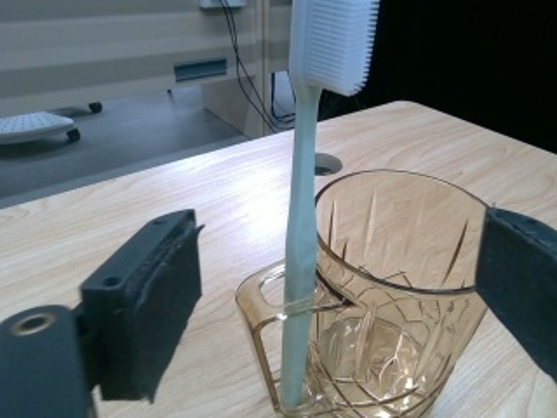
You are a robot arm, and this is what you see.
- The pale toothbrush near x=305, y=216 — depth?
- approximately 116 mm
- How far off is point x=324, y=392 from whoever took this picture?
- approximately 171 mm
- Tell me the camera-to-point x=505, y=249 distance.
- approximately 83 mm
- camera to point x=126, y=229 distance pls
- approximately 299 mm
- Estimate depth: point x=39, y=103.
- approximately 1197 mm
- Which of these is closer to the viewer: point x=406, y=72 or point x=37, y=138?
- point x=406, y=72
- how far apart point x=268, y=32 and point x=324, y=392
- approximately 1547 mm
